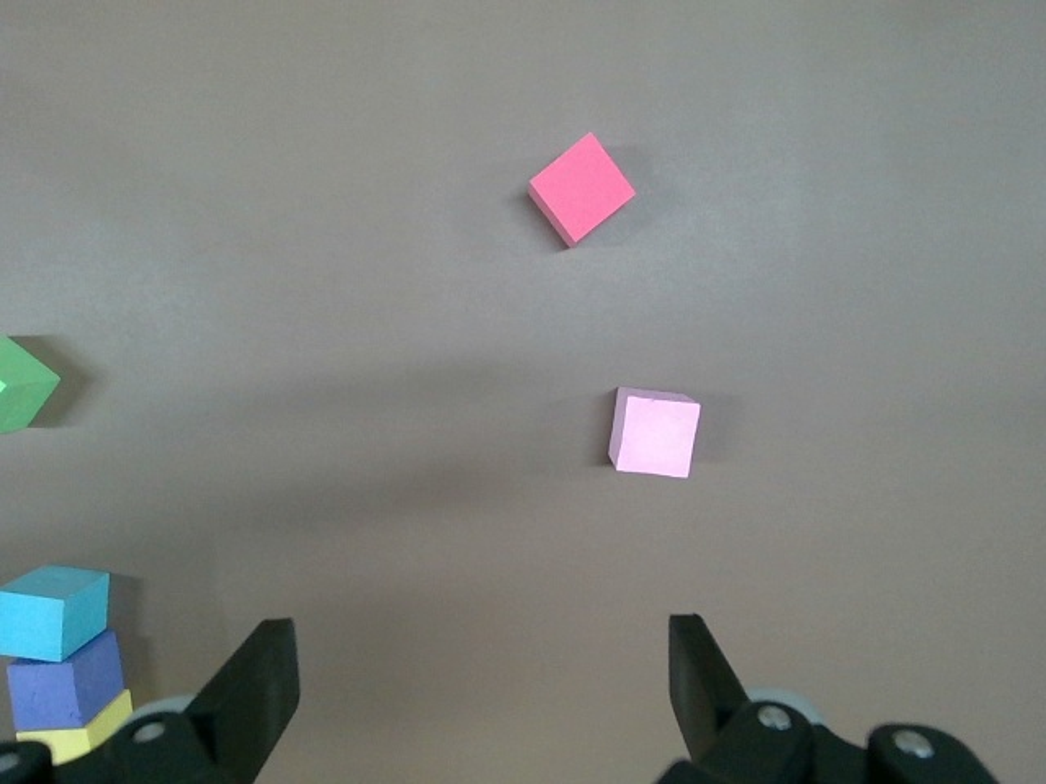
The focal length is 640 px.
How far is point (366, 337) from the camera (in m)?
0.564
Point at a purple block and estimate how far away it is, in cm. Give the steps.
Location: (56, 694)
Edge pixels: (59, 664), (80, 727)
Span in the image = sqrt((80 - 59)**2 + (727 - 664)**2) = 66 px
Physical span ~ 6.1 cm
Distance from the camera = focal length * physical span / span in the image = 640 * 6.1 / 66 = 59.2 cm
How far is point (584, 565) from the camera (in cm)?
59.3
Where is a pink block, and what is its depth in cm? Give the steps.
Location: (582, 187)
Edge pixels: (548, 216), (613, 162)
Span in the image = sqrt((613 - 548)**2 + (216 - 162)**2) = 85 px
Physical span ~ 6.4 cm
Distance from the camera = focal length * physical span / span in the image = 640 * 6.4 / 85 = 48.2 cm
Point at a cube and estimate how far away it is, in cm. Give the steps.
Location: (56, 605)
Edge pixels: (54, 565), (54, 660)
Span in the image = 660 - 565 = 95 px
Physical span ~ 8.9 cm
Distance from the camera = focal length * physical span / span in the image = 640 * 8.9 / 95 = 60.0 cm
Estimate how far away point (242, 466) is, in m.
0.584
